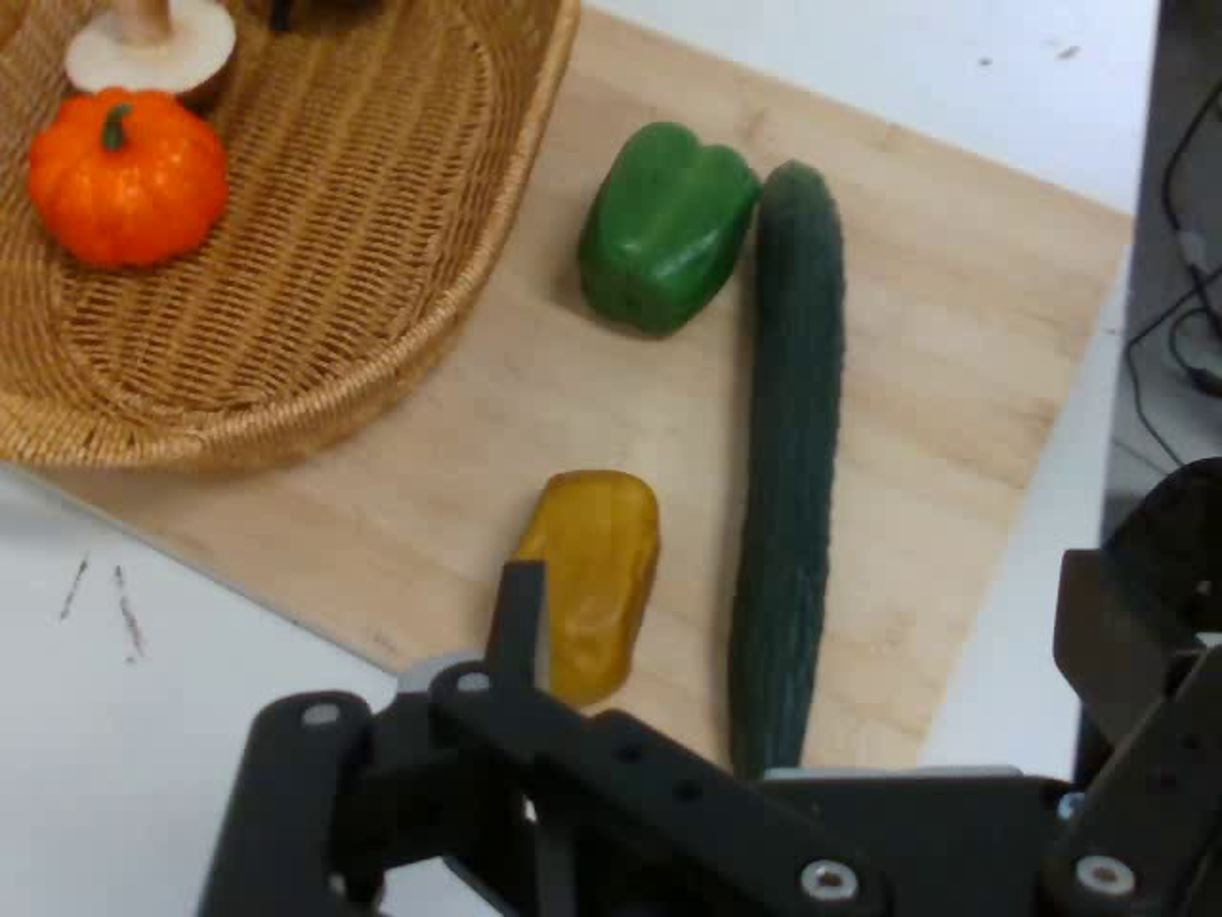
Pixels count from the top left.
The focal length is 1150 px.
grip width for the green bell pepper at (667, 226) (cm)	6.7
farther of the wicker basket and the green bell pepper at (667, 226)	wicker basket
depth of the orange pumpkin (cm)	49.3
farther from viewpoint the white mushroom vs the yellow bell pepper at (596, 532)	white mushroom
